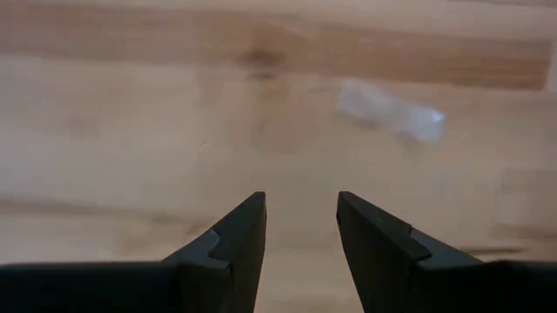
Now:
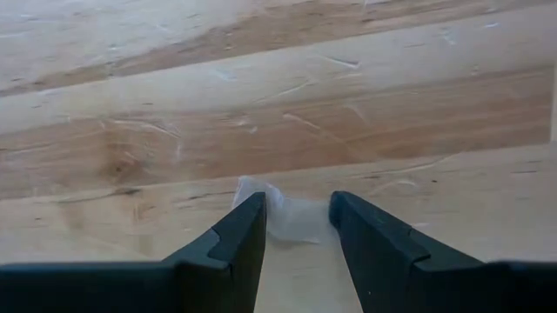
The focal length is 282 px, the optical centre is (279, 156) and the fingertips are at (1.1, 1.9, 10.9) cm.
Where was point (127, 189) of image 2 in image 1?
[261, 75]
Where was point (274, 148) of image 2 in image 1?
[381, 62]
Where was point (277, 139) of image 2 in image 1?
[385, 56]
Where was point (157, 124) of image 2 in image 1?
[302, 29]
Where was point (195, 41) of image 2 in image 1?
out of view
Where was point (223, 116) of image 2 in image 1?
[352, 33]
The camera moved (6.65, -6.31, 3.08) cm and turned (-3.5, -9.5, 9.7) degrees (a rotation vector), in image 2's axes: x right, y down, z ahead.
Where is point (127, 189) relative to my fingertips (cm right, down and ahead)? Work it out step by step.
Match in image 1: (261, 75)
Lens distortion: small
Without the rotation = (261, 75) rotated by (3.5, 9.5, -9.7) degrees = (293, 56)
Disparity in x = 293 − 127 = 166 px
Pixels from centre = 293 − 279 = 14 px
Depth = (focal length × move right − pixels from centre × move ahead) / disparity = (282 × 6.65 − 14 × 3.08) / 166 = (1875.3 − 43.12) / 166 = 1832.18 / 166 = 11.0 cm
Right of the camera = (x − centre x) × depth / focal length = (127 − 279) × 11.0 / 282 = -5.9 cm
Down from the camera = (y − centre y) × depth / focal length = (189 − 156) × 11.0 / 282 = 1.3 cm
From the fingertips = (right, down, depth) − fingertips = (-5.9, 1.3, 11.0) − (1.1, 1.9, 10.9) = (-7.0, -0.6, 0.1) cm
Is that point where the fingertips would close? no
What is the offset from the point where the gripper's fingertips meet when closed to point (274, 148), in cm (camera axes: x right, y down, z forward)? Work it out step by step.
Match in image 1: (381, 62)
Lens distortion: small
Without the rotation = (381, 62) rotated by (3.5, 9.5, -9.7) degrees = (420, 13)
Disparity in x = 420 − 274 = 146 px
Pixels from centre = 420 − 279 = 141 px
Depth = (focal length × move right − pixels from centre × move ahead) / disparity = (282 × 6.65 − 141 × 3.08) / 146 = (1875.3 − 434.28) / 146 = 1441.02 / 146 = 9.9 cm
Right of the camera = (x − centre x) × depth / focal length = (274 − 279) × 9.9 / 282 = -0.2 cm
Down from the camera = (y − centre y) × depth / focal length = (148 − 156) × 9.9 / 282 = -0.3 cm
From the fingertips = (right, down, depth) − fingertips = (-0.2, -0.3, 9.9) − (1.1, 1.9, 10.9) = (-1.3, -2.2, -1.0) cm
Is that point where the fingertips would close? no
